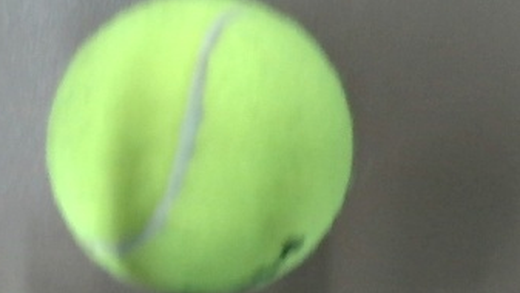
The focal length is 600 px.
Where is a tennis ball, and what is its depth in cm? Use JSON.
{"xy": [199, 122], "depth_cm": 12.1}
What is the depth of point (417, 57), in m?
0.155
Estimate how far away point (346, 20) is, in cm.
15.4
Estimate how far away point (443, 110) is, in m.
0.157
